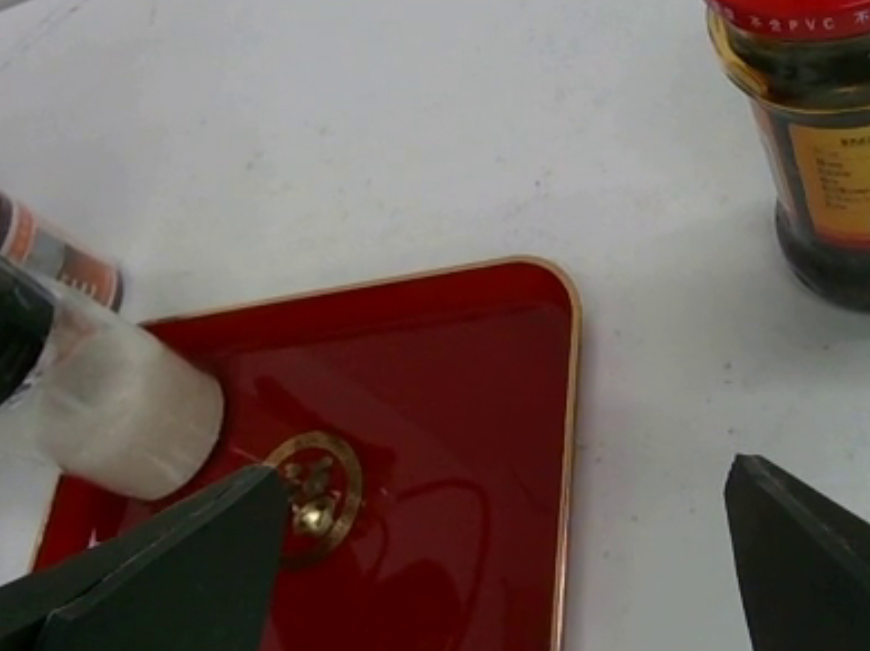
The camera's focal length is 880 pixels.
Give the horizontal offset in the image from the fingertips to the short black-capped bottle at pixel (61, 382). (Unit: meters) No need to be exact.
Left 0.16 m
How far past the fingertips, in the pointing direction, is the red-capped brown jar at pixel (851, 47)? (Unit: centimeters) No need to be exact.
8 cm
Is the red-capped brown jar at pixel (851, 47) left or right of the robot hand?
Right
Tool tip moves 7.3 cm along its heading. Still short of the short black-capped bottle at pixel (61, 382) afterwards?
Yes
